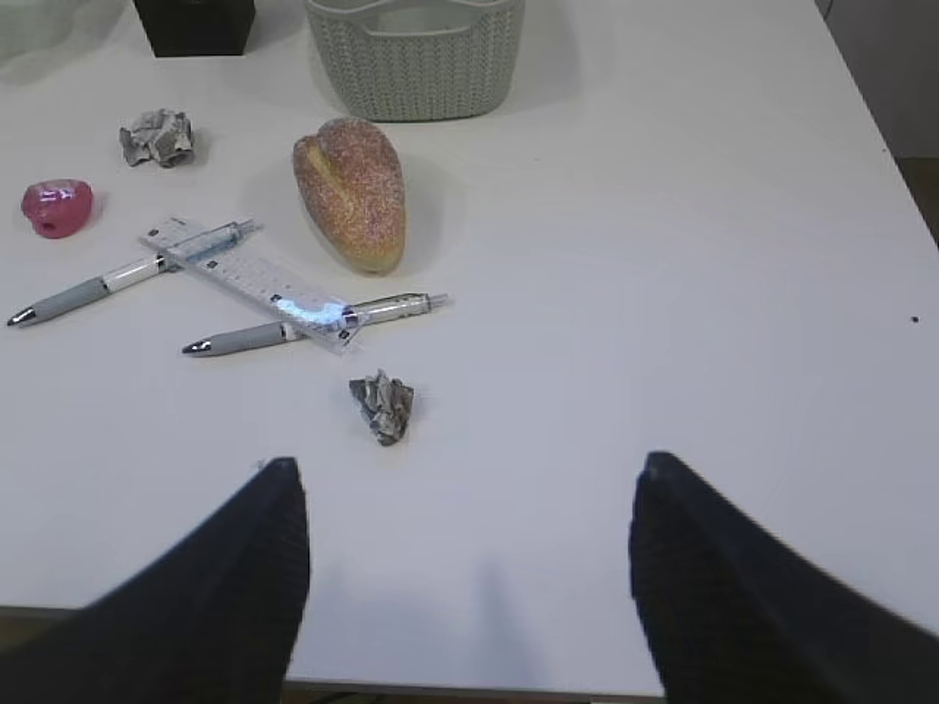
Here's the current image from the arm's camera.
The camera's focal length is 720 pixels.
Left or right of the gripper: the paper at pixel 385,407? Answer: Left.
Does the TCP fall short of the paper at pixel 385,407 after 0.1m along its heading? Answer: Yes.
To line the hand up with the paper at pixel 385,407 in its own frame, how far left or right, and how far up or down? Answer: Left 0.036m and down 0.113m.
